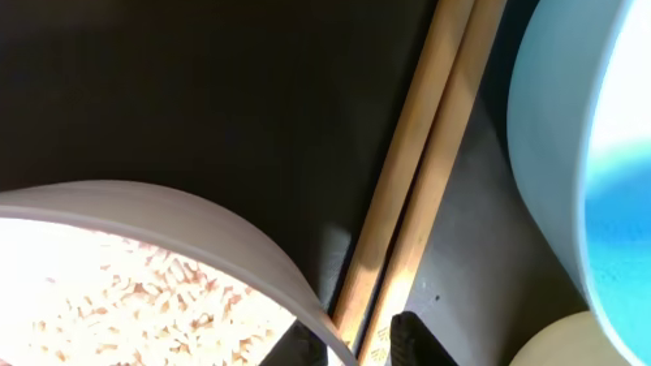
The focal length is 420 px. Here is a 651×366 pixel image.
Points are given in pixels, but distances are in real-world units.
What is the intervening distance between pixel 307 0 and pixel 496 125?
5.5 cm

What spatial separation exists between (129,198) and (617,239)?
0.401ft

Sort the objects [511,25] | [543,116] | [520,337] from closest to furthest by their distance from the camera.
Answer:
[543,116] < [511,25] < [520,337]

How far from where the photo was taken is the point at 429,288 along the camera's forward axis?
0.120 metres

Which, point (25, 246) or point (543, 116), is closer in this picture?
point (543, 116)

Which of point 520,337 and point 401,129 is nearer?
point 401,129

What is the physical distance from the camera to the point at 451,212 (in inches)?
4.45

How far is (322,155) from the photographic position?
0.342 ft

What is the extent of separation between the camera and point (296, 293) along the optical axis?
0.088 m

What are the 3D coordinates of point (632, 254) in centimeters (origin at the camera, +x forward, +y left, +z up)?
(10.7, -8.2, -1.9)

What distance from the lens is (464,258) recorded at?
0.387 feet

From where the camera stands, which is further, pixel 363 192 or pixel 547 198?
pixel 363 192

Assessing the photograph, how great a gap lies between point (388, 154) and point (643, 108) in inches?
2.69

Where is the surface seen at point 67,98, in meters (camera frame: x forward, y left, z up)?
(0.095, 0.056, 0.018)

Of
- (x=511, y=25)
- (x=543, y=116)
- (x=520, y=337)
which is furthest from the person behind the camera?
(x=520, y=337)

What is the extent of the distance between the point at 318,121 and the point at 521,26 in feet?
0.175

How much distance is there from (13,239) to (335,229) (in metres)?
0.073

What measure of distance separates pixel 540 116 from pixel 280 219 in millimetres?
65

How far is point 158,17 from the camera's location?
0.092 meters

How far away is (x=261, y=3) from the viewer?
0.303 feet

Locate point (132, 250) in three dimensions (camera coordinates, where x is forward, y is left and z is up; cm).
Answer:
(10.3, 4.5, -1.6)

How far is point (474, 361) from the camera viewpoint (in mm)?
130

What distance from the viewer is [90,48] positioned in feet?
0.303
